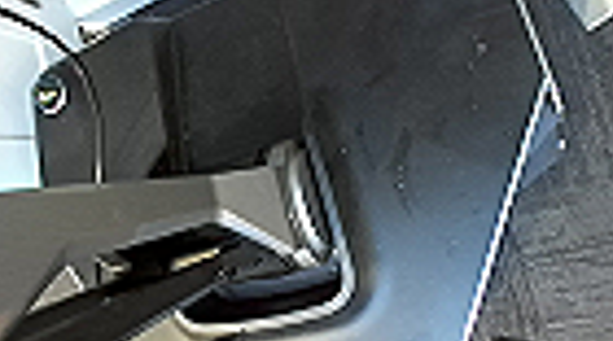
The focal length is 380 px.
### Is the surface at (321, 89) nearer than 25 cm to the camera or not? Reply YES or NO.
NO

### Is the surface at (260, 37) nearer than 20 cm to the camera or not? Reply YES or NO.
NO

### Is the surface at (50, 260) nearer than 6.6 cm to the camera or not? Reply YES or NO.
NO

